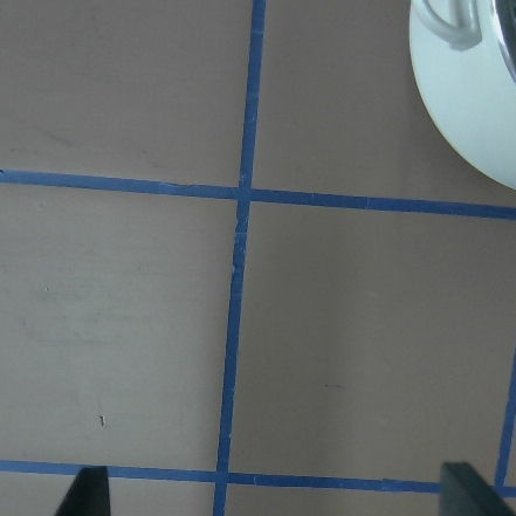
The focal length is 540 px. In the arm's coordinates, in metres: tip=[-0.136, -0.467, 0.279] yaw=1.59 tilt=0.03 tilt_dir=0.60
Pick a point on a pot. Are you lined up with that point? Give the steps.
Pot: pixel (507, 76)
Going straight down, the gripper lands at: (236, 307)
Gap right in the image ≈ 0.147 m
Gap up in the image ≈ 0.150 m
Image right, in the arm's axes = (cos(yaw), sin(yaw)) = (cos(1.59), sin(1.59)) = (-0.019, 1.000)
Image up, in the arm's axes = (-sin(yaw), cos(yaw)) = (-1.000, -0.019)
Move = gap right × image right + gap up × image up = 0.147 × (-0.019, 1.000) + 0.150 × (-1.000, -0.019) = (-0.153, 0.144) m
Target = tip + move = (-0.136, -0.467) + (-0.153, 0.144) = (-0.289, -0.323) m
Distance to move = √((-0.153)² + 0.144²) = 0.210 m
Lined up (within 0.02 m)? 0.210 ≥ 0.02, so no
